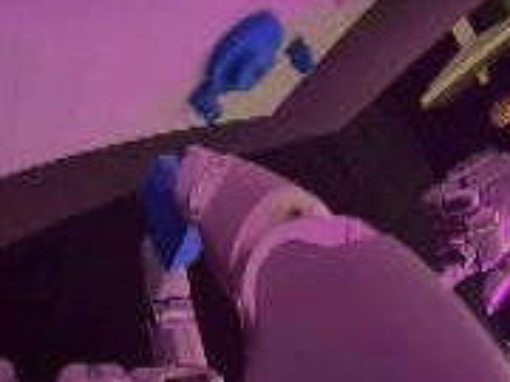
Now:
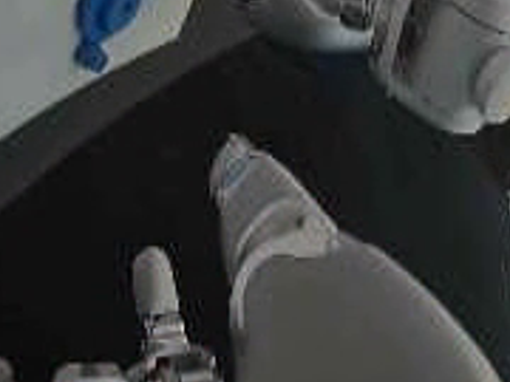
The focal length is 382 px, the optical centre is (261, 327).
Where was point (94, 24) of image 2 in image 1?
[226, 74]
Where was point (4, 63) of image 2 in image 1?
[135, 73]
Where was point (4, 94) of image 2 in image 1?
[121, 106]
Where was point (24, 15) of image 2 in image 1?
[173, 34]
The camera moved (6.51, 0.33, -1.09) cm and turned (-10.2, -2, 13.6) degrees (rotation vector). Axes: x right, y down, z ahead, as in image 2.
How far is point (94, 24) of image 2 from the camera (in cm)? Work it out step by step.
Match in image 1: (226, 74)
Lens distortion: too large to triangulate
Depth ~ 22.2 cm
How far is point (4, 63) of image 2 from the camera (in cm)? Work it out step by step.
Match in image 1: (135, 73)
Lens distortion: too large to triangulate
Depth ~ 18.1 cm
